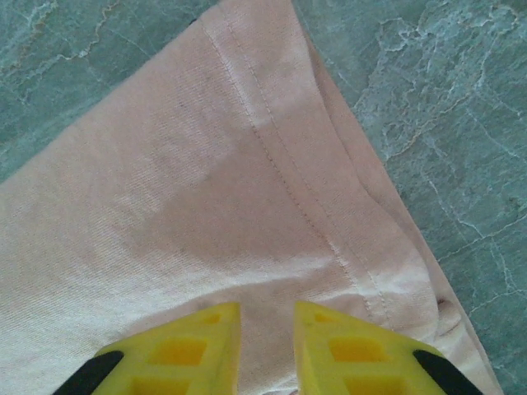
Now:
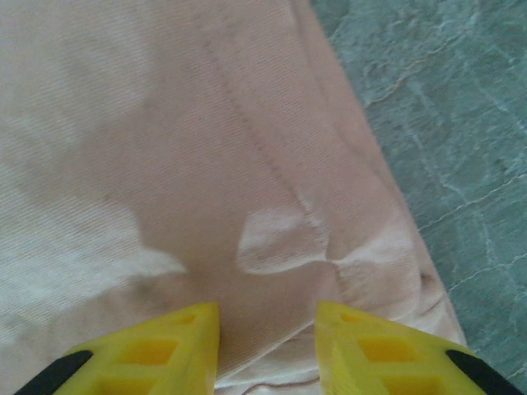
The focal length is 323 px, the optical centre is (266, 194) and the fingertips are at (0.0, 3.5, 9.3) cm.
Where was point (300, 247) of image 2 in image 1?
[331, 283]
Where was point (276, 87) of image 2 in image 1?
[308, 153]
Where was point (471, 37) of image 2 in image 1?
[479, 97]
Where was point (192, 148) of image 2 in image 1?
[244, 208]
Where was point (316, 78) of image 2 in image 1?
[342, 142]
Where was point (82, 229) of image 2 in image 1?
[165, 273]
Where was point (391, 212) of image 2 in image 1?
[408, 251]
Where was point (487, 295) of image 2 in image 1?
[507, 317]
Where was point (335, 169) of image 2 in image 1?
[359, 217]
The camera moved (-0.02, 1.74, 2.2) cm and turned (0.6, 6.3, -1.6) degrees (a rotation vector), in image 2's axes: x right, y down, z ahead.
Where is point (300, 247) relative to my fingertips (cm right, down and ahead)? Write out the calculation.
In image 1: (331, 283)
Lens distortion: small
Corrected for the turn = (331, 283) rotated by (-0.6, -6.3, 1.6) degrees = (292, 287)
Disparity in y = 287 - 247 = 40 px
Pixels from centre = 287 - 194 = 93 px
Depth = (focal length × move down - pixels from centre × move ahead) / disparity = (323 × 1.74 - 93 × 2.2) / 40 = (562.02 - 204.6) / 40 = 357.42 / 40 = 8.9 cm
Right of the camera = (x - centre x) × depth / focal length = (300 - 266) × 8.9 / 323 = 0.9 cm
Down from the camera = (y - centre y) × depth / focal length = (247 - 194) × 8.9 / 323 = 1.5 cm
From the fingertips = (right, down, depth) - fingertips = (0.9, 1.5, 8.9) - (0.0, 3.5, 9.3) = (0.9, -2.0, -0.4) cm
If I closed now, would that point be between the fingertips? no
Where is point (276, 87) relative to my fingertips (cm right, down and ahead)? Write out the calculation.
In image 1: (308, 153)
Lens distortion: small
Corrected for the turn = (308, 153) rotated by (-0.6, -6.3, 1.6) degrees = (273, 157)
Disparity in y = 157 - 87 = 70 px
Pixels from centre = 157 - 194 = -37 px
Depth = (focal length × move down - pixels from centre × move ahead) / disparity = (323 × 1.74 - (-37) × 2.2) / 70 = (562.02 - (-81.4)) / 70 = 643.42 / 70 = 9.2 cm
Right of the camera = (x - centre x) × depth / focal length = (276 - 266) × 9.2 / 323 = 0.3 cm
Down from the camera = (y - centre y) × depth / focal length = (87 - 194) × 9.2 / 323 = -3.0 cm
From the fingertips = (right, down, depth) - fingertips = (0.3, -3.0, 9.2) - (0.0, 3.5, 9.3) = (0.3, -6.5, -0.1) cm
If I closed now, would that point be between the fingertips? no
